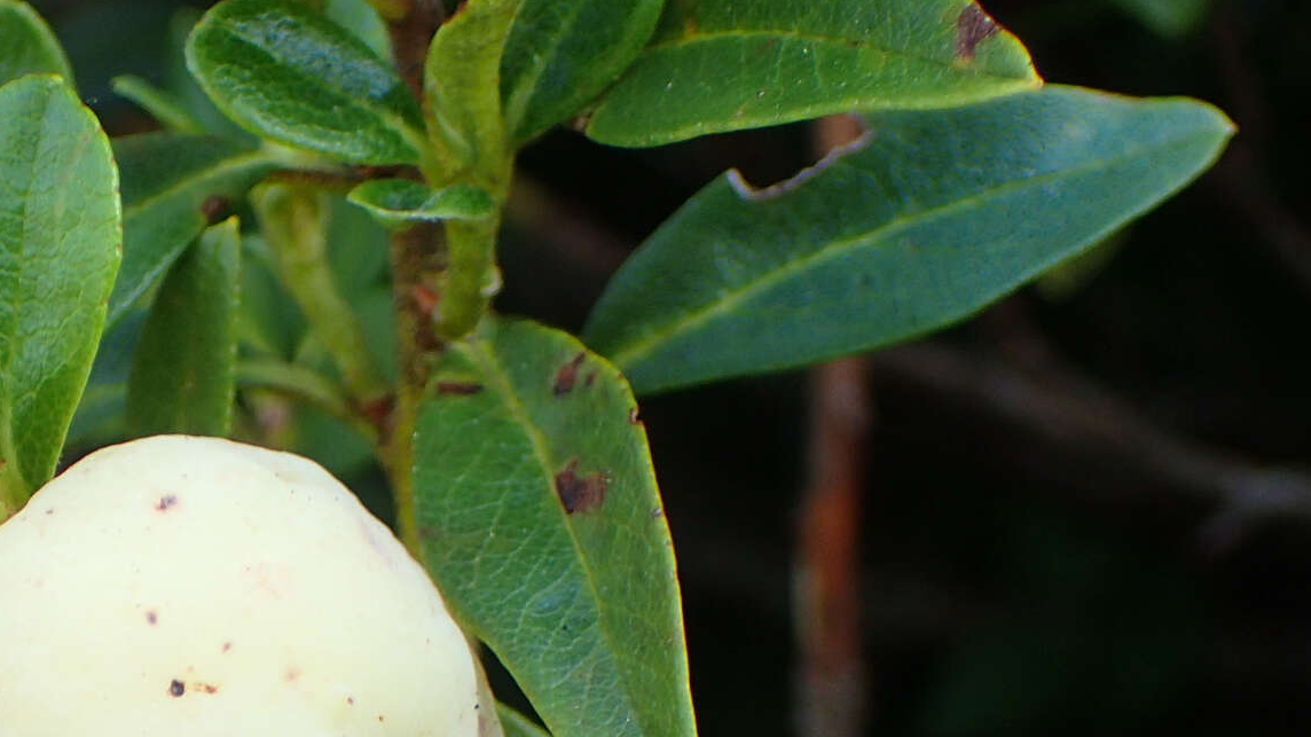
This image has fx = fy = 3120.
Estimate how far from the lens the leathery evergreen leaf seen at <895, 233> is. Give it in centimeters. 9.0
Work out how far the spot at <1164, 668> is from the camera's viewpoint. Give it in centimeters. 16.1
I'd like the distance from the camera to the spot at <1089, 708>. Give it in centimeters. 16.3
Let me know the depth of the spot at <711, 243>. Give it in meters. 0.093
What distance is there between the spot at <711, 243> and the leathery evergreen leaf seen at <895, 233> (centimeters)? 0.6
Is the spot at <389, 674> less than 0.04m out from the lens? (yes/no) no
